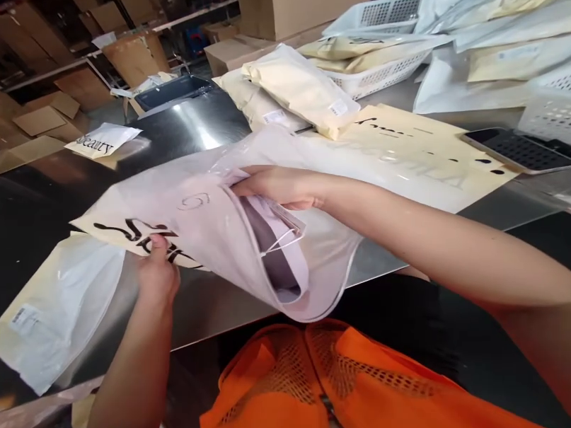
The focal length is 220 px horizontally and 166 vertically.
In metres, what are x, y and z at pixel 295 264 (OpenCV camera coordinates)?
(0.008, 0.064, 0.225)

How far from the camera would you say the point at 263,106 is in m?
0.634

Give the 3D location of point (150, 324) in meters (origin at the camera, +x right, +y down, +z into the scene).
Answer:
(-0.165, 0.186, 0.244)

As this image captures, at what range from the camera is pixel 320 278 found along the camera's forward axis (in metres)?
0.280

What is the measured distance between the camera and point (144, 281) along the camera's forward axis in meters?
0.246

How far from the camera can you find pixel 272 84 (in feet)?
1.770

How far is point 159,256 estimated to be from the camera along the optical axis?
0.825 ft

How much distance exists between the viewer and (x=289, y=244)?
0.753 feet

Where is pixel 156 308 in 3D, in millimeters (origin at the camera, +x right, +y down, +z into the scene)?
(-160, 160, 249)

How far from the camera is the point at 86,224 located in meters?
0.210

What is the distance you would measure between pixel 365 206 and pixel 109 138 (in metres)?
0.991

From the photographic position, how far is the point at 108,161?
2.503 ft

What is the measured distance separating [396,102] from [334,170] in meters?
0.533

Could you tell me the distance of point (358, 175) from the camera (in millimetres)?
491

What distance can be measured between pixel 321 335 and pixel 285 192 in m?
0.346
